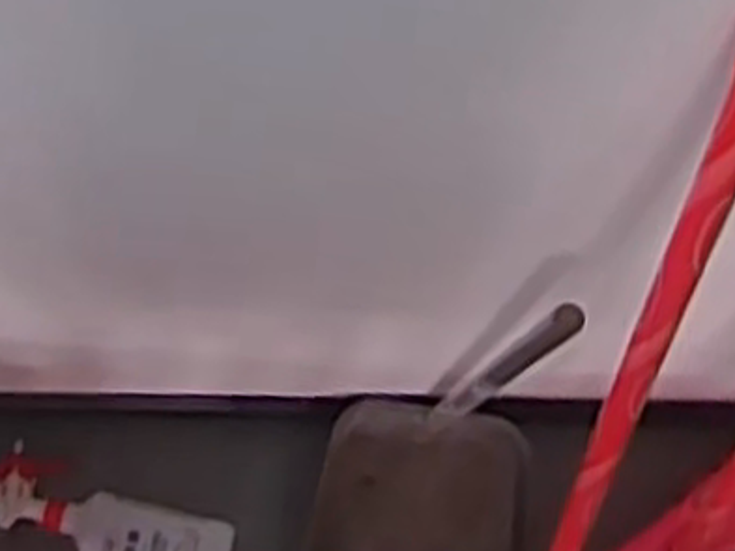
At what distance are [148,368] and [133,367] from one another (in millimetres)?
16

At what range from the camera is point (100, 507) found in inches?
56.87

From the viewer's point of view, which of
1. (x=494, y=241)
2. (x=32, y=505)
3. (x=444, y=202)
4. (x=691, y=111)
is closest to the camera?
(x=691, y=111)

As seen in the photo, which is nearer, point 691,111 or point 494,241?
point 691,111

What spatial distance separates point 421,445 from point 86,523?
0.367 metres

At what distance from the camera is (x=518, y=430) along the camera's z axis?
144.0 cm

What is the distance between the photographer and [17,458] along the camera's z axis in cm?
144.9

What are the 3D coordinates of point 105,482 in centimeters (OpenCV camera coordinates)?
(-28.3, 22.4, 147.2)

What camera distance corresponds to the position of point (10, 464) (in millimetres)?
1441

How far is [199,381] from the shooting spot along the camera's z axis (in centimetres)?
133.5

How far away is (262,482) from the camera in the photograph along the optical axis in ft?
4.856

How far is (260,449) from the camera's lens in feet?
4.890

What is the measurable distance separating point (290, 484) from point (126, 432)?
189 mm

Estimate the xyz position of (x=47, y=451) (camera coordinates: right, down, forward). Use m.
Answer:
(-0.346, 0.190, 1.464)

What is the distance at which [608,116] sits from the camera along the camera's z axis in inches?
26.53

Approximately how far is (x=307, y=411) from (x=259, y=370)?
0.144 meters

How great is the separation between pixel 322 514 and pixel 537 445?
23.4 cm

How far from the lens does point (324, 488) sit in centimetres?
146.0

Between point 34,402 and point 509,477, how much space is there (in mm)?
510

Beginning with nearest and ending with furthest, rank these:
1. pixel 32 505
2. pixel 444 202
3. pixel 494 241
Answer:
pixel 444 202 → pixel 494 241 → pixel 32 505

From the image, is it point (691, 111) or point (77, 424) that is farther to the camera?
point (77, 424)

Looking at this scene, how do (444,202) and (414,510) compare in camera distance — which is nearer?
(444,202)

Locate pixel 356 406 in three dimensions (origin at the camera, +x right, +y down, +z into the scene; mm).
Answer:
(-14, 139, 1476)
